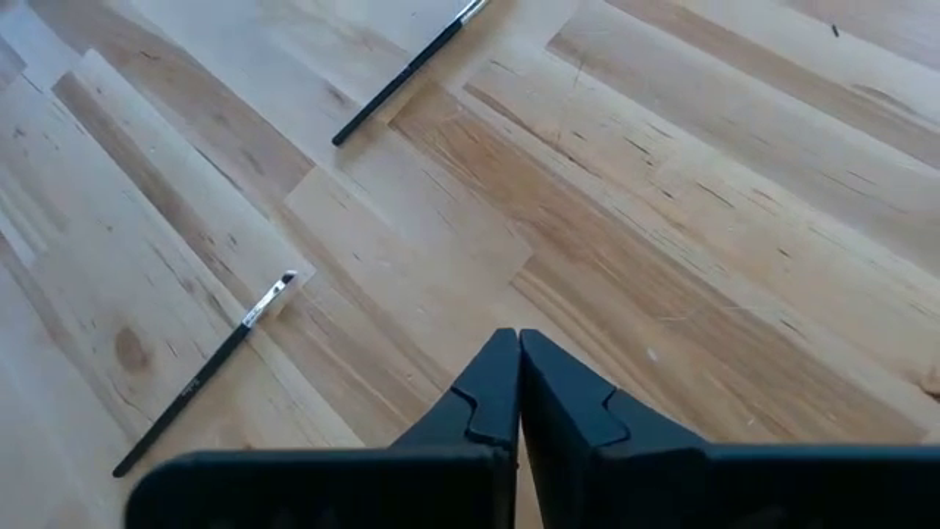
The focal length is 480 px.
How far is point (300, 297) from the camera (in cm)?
26.1
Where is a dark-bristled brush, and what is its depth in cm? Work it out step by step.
Pixel: (250, 321)
Edge pixels: (117, 476), (293, 271)
Span in the image = √((293 − 117)² + (476 − 271)²) = 270 px
Physical span ≈ 14.4 cm
Depth = focal length × physical span / span in the image = 480 × 14.4 / 270 = 25.6 cm
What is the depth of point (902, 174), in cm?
21.3
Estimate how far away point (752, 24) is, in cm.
24.8
